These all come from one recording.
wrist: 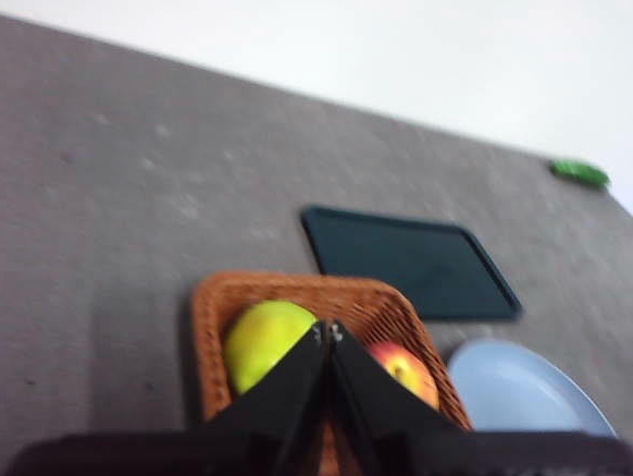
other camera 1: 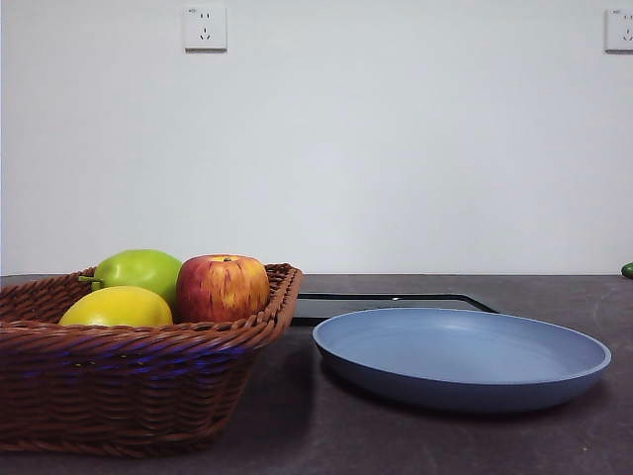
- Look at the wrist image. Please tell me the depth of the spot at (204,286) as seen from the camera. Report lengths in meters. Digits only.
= 0.36
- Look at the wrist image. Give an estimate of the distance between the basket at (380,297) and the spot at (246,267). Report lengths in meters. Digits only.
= 0.13
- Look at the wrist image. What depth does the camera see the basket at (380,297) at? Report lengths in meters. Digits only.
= 0.44
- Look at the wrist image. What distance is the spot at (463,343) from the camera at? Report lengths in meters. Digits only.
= 0.53
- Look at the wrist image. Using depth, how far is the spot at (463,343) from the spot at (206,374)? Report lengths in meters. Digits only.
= 0.32
